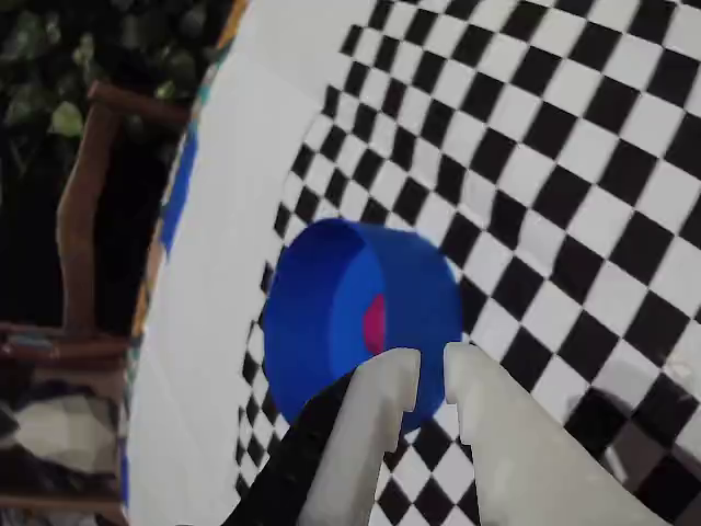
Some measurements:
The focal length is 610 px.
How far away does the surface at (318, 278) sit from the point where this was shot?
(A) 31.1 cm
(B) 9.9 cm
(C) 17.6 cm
A

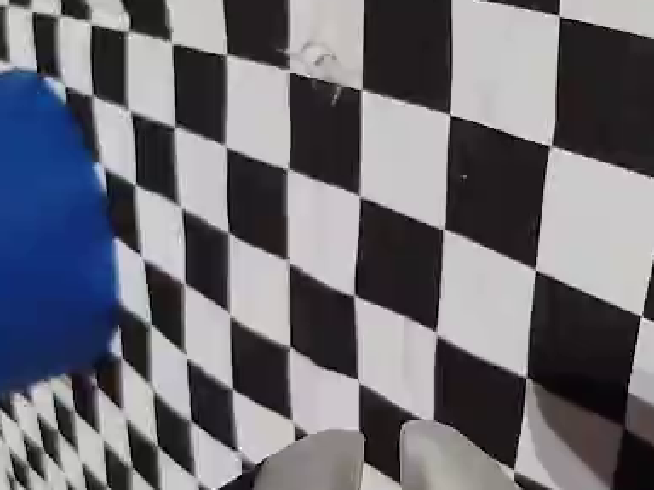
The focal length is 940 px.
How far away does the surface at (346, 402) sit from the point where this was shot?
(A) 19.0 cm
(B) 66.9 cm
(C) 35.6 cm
A

